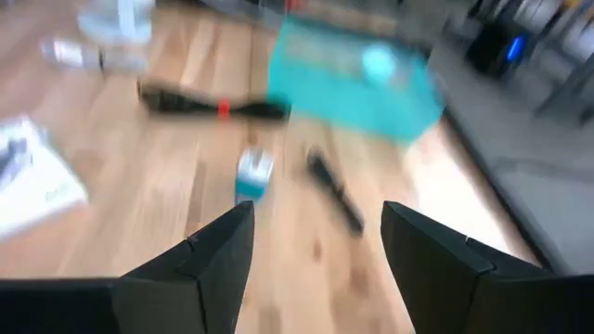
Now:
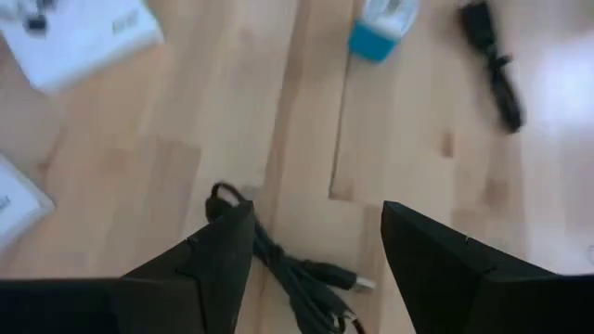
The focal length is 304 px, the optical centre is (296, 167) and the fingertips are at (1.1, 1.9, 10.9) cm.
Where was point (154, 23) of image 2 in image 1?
[81, 191]
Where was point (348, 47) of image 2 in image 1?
[235, 196]
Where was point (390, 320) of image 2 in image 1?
out of view
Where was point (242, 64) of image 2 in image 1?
[153, 215]
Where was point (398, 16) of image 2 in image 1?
[261, 170]
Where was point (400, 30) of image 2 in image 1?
[265, 179]
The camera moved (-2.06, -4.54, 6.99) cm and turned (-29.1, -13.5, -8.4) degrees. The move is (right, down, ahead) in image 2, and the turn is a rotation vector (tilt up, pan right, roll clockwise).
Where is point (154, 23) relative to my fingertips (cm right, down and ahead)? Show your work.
Match in image 1: (81, 191)
Lens distortion: small, but the point shifts too little to triangulate reliably
Depth by eye ~ 20.5 cm
Right of the camera ~ -9.7 cm
Down from the camera ~ -9.9 cm
From the fingertips = (right, down, depth) - fingertips = (-9.7, -9.9, 20.5) - (1.1, 1.9, 10.9) = (-10.8, -11.8, 9.6) cm
Between the fingers? no
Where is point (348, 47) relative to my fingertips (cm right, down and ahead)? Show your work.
Match in image 1: (235, 196)
Lens distortion: small
Without the rotation = (235, 196) rotated by (29.1, 13.5, 8.4) degrees = (315, 30)
Parallax in x = 315 - 348 = -33 px
Pixels from centre = 315 - 296 = 19 px
Depth = (focal length * move right - pixels from centre * move ahead) / parallax = (304 * (-2.06) - 19 * 6.99) / (-33) = (-626.24 - 132.81) / (-33) = -759.05 / (-33) = 23.0 cm
Right of the camera = (x - centre x) * depth / focal length = (348 - 296) * 23.0 / 304 = 3.9 cm
Down from the camera = (y - centre y) * depth / focal length = (47 - 167) * 23.0 / 304 = -9.1 cm
From the fingertips = (right, down, depth) - fingertips = (3.9, -9.1, 23.0) - (1.1, 1.9, 10.9) = (2.8, -11.0, 12.1) cm
Between the fingers? no
